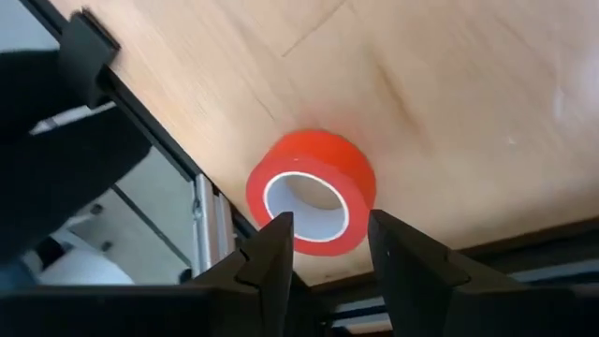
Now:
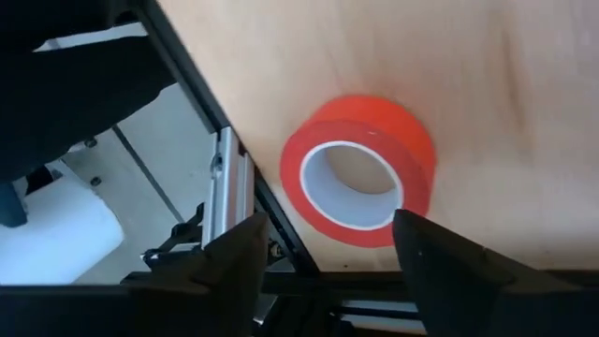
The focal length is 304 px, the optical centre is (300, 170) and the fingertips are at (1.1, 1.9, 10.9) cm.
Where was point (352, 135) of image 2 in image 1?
[296, 165]
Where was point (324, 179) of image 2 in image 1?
[287, 204]
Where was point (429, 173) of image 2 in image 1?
[367, 182]
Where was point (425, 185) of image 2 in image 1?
[365, 194]
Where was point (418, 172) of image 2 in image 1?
[355, 185]
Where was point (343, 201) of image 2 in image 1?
[307, 220]
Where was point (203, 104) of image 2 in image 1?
[177, 158]
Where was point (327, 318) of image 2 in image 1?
[318, 328]
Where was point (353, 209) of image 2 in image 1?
[317, 224]
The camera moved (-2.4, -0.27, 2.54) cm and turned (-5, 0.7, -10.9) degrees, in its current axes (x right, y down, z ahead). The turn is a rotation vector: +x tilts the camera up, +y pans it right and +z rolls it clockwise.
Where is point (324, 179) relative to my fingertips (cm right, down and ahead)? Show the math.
In image 1: (287, 204)
Lens distortion: small
Corrected for the turn = (287, 204) rotated by (5, -0.7, 10.9) degrees = (280, 174)
Parallax in x = 280 − 324 = -44 px
Pixels from centre = 280 − 300 = -20 px
Depth = (focal length × move right − pixels from centre × move ahead) / parallax = (304 × (-2.4) − (-20) × 2.54) / (-44) = (-729.6 − (-50.8)) / (-44) = -678.8 / (-44) = 15.4 cm
Right of the camera = (x − centre x) × depth / focal length = (324 − 300) × 15.4 / 304 = 1.2 cm
Down from the camera = (y − centre y) × depth / focal length = (179 − 170) × 15.4 / 304 = 0.5 cm
From the fingertips = (right, down, depth) − fingertips = (1.2, 0.5, 15.4) − (1.1, 1.9, 10.9) = (0.1, -1.4, 4.5) cm
Between the fingers? no
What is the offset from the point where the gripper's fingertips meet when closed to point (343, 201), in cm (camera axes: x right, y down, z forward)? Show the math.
In image 1: (307, 220)
Lens distortion: small
Corrected for the turn = (307, 220) rotated by (5, -0.7, 10.9) degrees = (296, 193)
Parallax in x = 296 − 343 = -47 px
Pixels from centre = 296 − 300 = -4 px
Depth = (focal length × move right − pixels from centre × move ahead) / parallax = (304 × (-2.4) − (-4) × 2.54) / (-47) = (-729.6 − (-10.16)) / (-47) = -719.44 / (-47) = 15.3 cm
Right of the camera = (x − centre x) × depth / focal length = (343 − 300) × 15.3 / 304 = 2.2 cm
Down from the camera = (y − centre y) × depth / focal length = (201 − 170) × 15.3 / 304 = 1.6 cm
From the fingertips = (right, down, depth) − fingertips = (2.2, 1.6, 15.3) − (1.1, 1.9, 10.9) = (1.1, -0.3, 4.4) cm
Between the fingers? no
